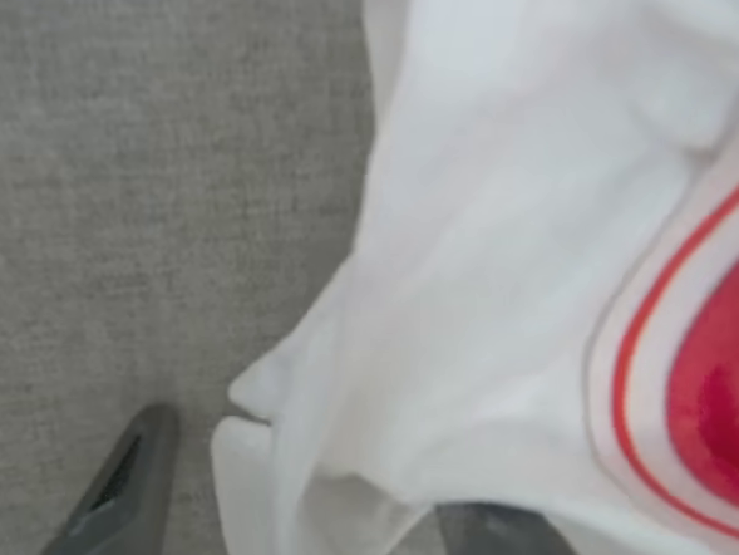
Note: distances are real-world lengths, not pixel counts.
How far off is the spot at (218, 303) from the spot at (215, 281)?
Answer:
0.003 m
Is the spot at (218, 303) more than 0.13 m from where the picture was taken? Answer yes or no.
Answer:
no
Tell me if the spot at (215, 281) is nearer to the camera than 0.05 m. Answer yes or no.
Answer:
no
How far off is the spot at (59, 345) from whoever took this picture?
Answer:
0.084 m
